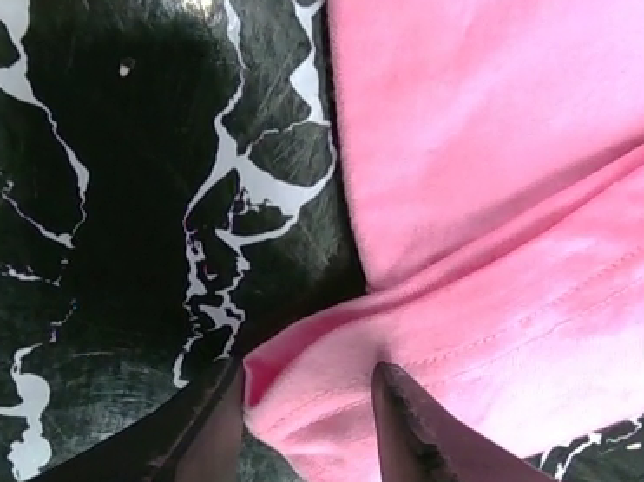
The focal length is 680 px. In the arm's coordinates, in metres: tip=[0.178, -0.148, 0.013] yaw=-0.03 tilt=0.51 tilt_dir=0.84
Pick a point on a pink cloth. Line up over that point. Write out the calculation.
Pink cloth: at (599, 71)
Spot straight below the gripper: (303, 383)
Offset right in the picture ≈ 0.064 m
Offset up in the picture ≈ 0.064 m
Picture right, in the arm's axes = (cos(yaw), sin(yaw)) = (cos(-0.03), sin(-0.03)) = (1.000, -0.030)
Picture up, in the arm's axes = (-sin(yaw), cos(yaw)) = (0.030, 1.000)
Move = offset right × picture right + offset up × picture up = 0.064 × (1.000, -0.030) + 0.064 × (0.030, 1.000) = (0.066, 0.062) m
Goal = tip + move = (0.178, -0.148) + (0.066, 0.062) = (0.244, -0.086) m
Length of the move = √(0.066² + 0.062²) = 0.091 m
Lined up before the move (within 0.02 m)? 0.091 ≥ 0.02, so no
